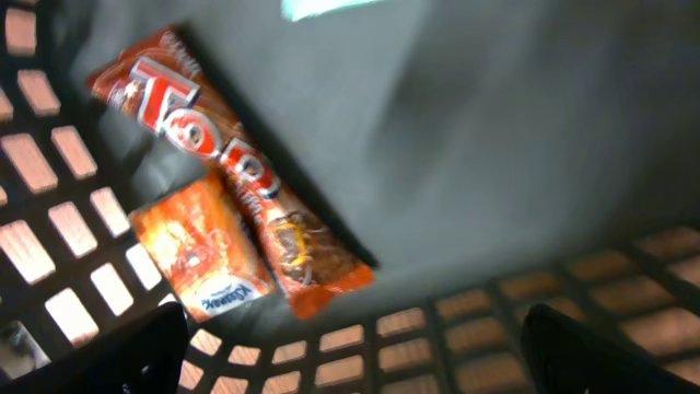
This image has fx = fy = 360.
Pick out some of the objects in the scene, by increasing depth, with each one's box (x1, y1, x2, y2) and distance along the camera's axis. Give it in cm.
- black plastic basket: [0, 1, 700, 394], 16.3 cm
- brown candy bar wrapper: [89, 28, 373, 318], 17.2 cm
- brown candy bar wrapper: [129, 174, 273, 322], 18.6 cm

